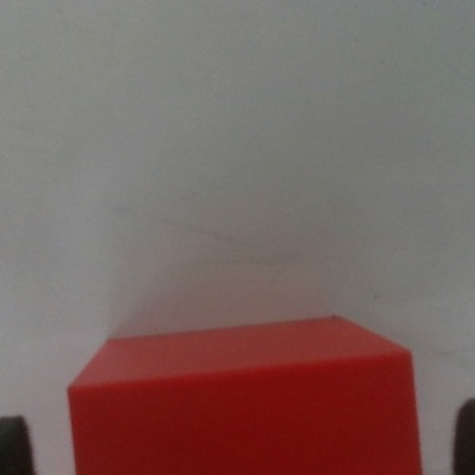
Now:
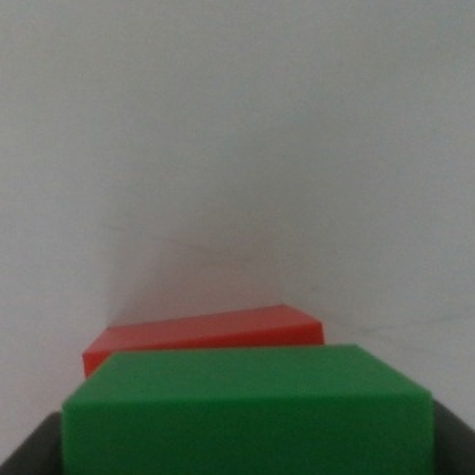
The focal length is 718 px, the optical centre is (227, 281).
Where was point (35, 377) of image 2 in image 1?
[13, 400]
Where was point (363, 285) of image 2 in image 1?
[440, 293]
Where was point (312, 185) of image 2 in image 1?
[378, 161]
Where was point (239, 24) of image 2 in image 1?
out of view
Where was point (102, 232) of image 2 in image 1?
[105, 215]
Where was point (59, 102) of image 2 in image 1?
[54, 42]
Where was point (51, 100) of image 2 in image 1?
[44, 40]
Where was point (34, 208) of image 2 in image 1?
[17, 181]
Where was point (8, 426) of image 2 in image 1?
out of view
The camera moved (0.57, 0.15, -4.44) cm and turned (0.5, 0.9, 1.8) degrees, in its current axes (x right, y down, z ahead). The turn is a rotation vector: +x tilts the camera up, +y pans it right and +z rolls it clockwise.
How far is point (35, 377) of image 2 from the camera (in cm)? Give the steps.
Match in image 1: (13, 400)
Lens distortion: small
Without the rotation = (13, 400) rotated by (-0.5, -0.9, -1.8) degrees = (4, 414)
Parallax in y = 414 - 377 = 37 px
Pixels from centre = 414 - 281 = 133 px
Depth = (focal length * move down - pixels from centre * move ahead) / parallax = (718 * 0.15 - 133 * (-4.44)) / 37 = (107.7 - (-590.52)) / 37 = 698.22 / 37 = 18.9 cm
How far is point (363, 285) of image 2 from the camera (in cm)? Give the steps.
Match in image 1: (440, 293)
Lens distortion: small
Without the rotation = (440, 293) rotated by (-0.5, -0.9, -1.8) degrees = (428, 293)
Parallax in x = 428 - 363 = 65 px
Pixels from centre = 428 - 227 = 201 px
Depth = (focal length * move right - pixels from centre * move ahead) / parallax = (718 * 0.57 - 201 * (-4.44)) / 65 = (409.26 - (-892.44)) / 65 = 1301.7 / 65 = 20.0 cm
